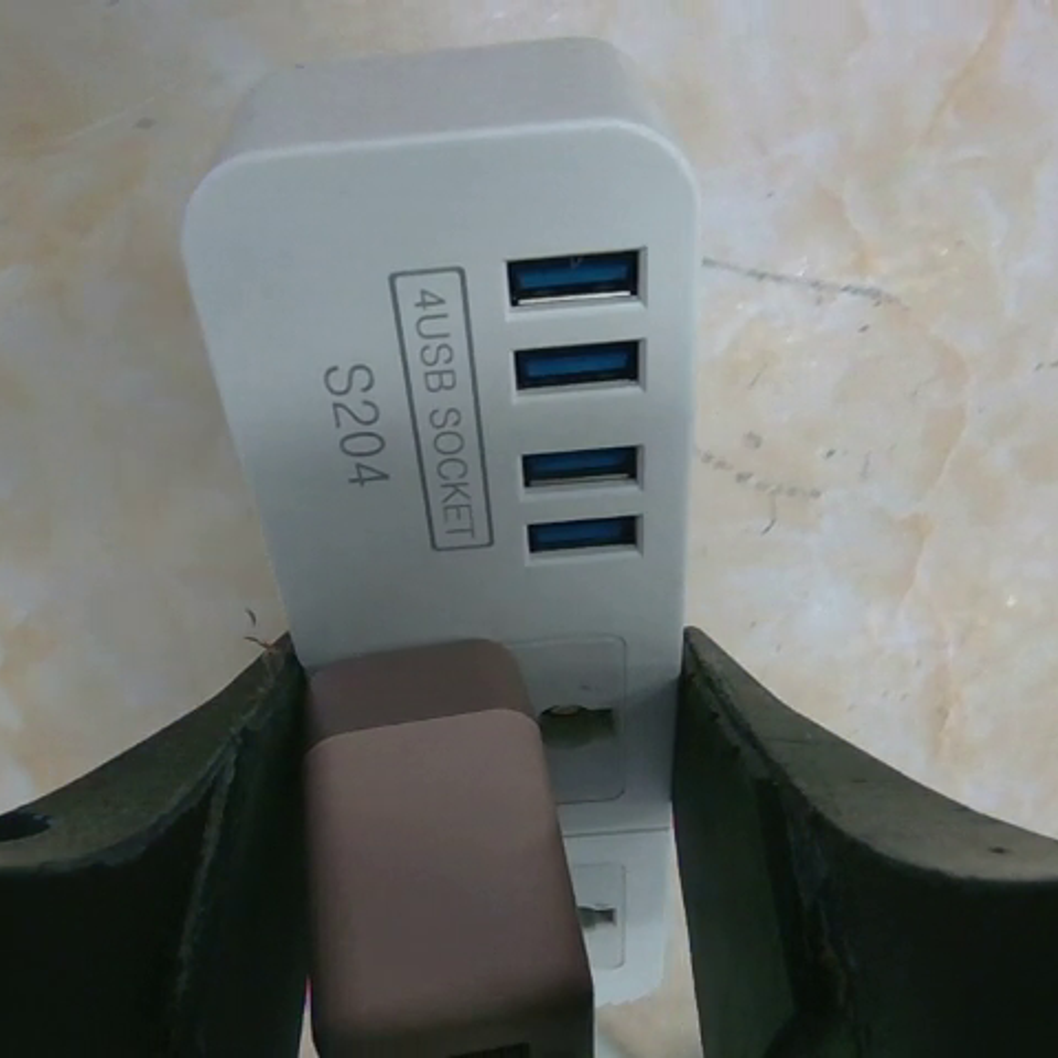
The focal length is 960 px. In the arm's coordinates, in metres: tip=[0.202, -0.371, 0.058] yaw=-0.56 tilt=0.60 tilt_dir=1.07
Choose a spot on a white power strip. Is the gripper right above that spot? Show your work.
White power strip: at (439, 219)
Where the gripper would land: (505, 652)
Offset right in the picture ≈ -0.005 m
Offset up in the picture ≈ 0.062 m
Picture right, in the arm's axes = (cos(yaw), sin(yaw)) = (cos(-0.56), sin(-0.56)) = (0.847, -0.531)
Picture up, in the arm's axes = (-sin(yaw), cos(yaw)) = (0.531, 0.847)
Move = offset right × picture right + offset up × picture up = -0.005 × (0.847, -0.531) + 0.062 × (0.531, 0.847) = (0.029, 0.055) m
Goal = tip + move = (0.202, -0.371) + (0.029, 0.055) = (0.231, -0.316) m
Distance to move = √(0.029² + 0.055²) = 0.062 m
Lined up (within 0.02 m)? 0.062 ≥ 0.02, so no
